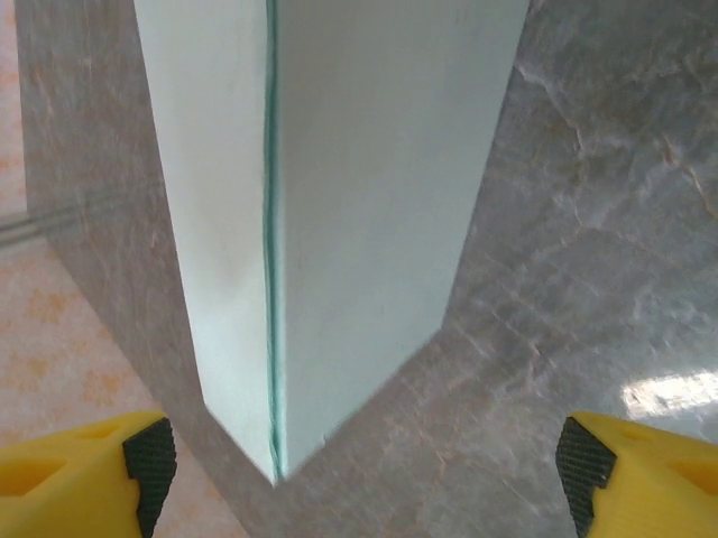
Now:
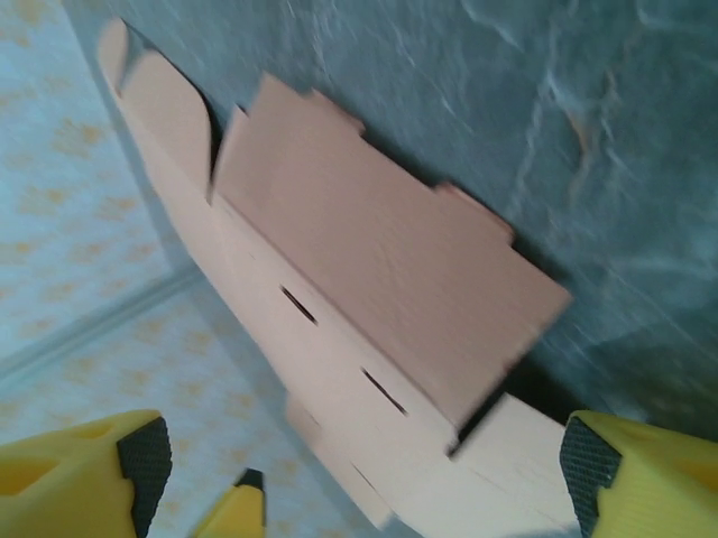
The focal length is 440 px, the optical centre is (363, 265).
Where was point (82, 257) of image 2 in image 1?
out of view
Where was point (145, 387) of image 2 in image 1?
out of view
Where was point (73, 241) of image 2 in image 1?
out of view
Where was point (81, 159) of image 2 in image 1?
out of view
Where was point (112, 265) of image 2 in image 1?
out of view
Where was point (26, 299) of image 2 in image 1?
out of view
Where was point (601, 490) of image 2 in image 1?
on the gripper
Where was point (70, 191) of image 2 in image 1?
out of view
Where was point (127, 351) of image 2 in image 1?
out of view
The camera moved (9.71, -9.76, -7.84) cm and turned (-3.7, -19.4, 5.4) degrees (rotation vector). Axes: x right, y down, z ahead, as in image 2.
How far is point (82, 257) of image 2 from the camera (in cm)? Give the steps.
Match in image 1: out of view, so can't triangulate
Depth by eye ≈ 61.3 cm
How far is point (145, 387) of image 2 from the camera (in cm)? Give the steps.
Match in image 1: out of view, so can't triangulate
Depth by eye ≈ 76.6 cm
